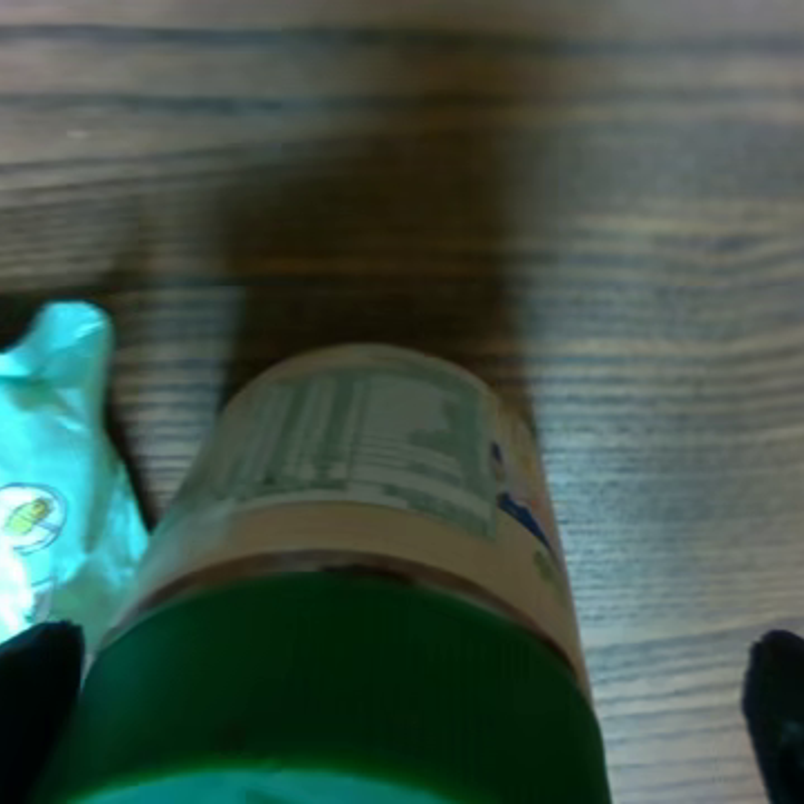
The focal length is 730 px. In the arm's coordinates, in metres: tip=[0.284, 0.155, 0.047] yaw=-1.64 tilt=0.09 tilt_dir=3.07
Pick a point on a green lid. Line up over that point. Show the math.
Green lid: at (347, 680)
Going straight down, the gripper lands at: (419, 441)
Error right in the image ≈ -0.006 m
Error up in the image ≈ 0.024 m, ignoring height (the point only appears below the landing spot because of the viewpoint)
Image right, in the arm's axes = (cos(yaw), sin(yaw)) = (cos(-1.64), sin(-1.64)) = (-0.069, -0.998)
Image up, in the arm's axes = (-sin(yaw), cos(yaw)) = (0.998, -0.069)
Move = error right × image right + error up × image up = -0.006 × (-0.069, -0.998) + 0.024 × (0.998, -0.069) = (0.024, 0.004) m
New position = tip + move = (0.284, 0.155) + (0.024, 0.004) = (0.308, 0.159) m
Distance to move = √(0.024² + 0.004²) = 0.024 m
Lined up before the move (within 0.02 m)? 0.024 ≥ 0.02, so no
